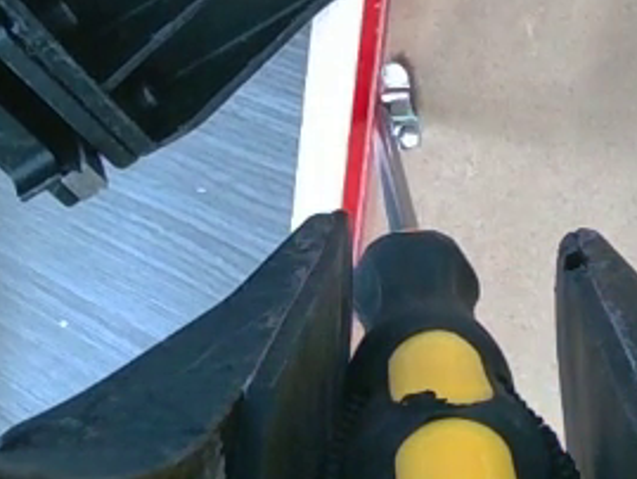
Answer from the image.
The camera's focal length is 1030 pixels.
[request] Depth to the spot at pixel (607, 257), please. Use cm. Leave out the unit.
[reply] 12.7
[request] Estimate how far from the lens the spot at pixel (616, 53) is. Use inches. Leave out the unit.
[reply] 8.6
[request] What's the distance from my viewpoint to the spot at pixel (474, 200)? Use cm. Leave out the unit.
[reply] 25.3
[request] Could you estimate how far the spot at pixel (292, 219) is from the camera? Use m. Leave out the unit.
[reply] 0.280
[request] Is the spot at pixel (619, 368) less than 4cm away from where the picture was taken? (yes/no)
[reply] no
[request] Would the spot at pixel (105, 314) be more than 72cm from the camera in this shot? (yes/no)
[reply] no
